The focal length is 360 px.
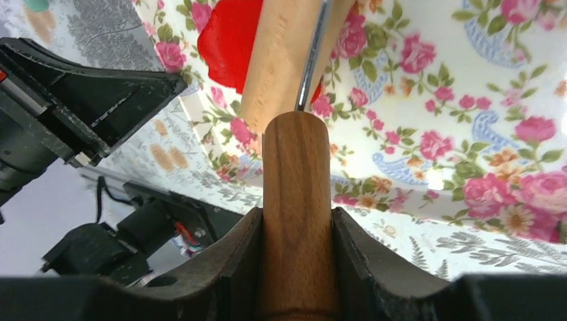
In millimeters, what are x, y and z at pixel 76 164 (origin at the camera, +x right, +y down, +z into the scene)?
(-153, 3, 269)

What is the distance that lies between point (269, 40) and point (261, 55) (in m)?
0.010

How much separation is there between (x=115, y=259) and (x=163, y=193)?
0.111 m

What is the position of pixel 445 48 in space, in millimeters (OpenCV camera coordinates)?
(78, -54, 167)

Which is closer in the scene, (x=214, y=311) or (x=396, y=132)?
(x=214, y=311)

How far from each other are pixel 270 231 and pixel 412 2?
12.6cm

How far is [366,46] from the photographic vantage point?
19.2 cm

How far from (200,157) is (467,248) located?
0.876 feet

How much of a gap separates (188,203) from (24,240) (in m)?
0.414

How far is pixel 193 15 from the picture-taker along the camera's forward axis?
0.266 meters

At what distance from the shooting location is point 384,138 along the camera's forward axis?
0.217 m

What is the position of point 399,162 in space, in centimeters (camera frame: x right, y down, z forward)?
(7.3, 0.1, 22.0)

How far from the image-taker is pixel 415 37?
0.173 m

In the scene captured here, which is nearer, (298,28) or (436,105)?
(298,28)

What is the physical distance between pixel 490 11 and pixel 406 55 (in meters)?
0.043

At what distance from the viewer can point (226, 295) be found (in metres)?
0.078

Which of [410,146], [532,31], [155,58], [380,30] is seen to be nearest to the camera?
[532,31]

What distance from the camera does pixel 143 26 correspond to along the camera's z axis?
31.7cm

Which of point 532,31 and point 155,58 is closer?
point 532,31

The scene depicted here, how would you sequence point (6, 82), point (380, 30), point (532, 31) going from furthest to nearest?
1. point (6, 82)
2. point (380, 30)
3. point (532, 31)

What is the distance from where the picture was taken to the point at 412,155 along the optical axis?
0.211m

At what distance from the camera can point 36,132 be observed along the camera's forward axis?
25.8 cm

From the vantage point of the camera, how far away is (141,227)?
477 millimetres
